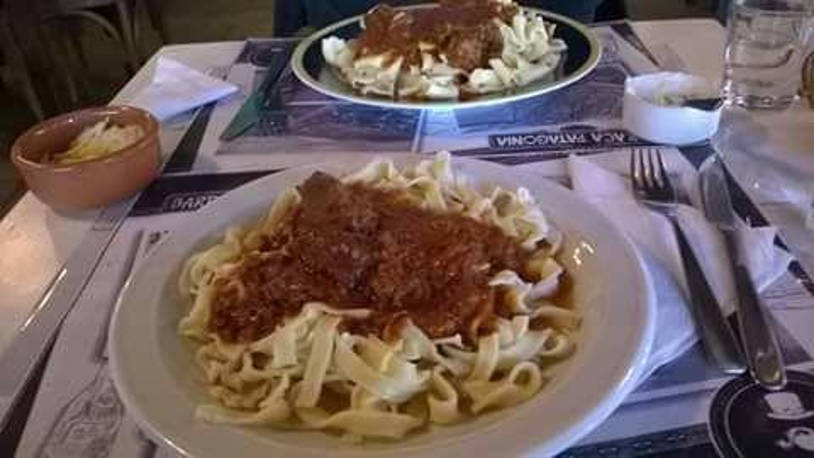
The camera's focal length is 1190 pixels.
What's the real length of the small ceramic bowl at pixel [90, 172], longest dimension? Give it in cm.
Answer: 9.7
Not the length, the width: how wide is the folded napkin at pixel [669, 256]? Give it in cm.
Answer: 13.0
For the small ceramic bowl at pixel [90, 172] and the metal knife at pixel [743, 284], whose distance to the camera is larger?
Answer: small ceramic bowl
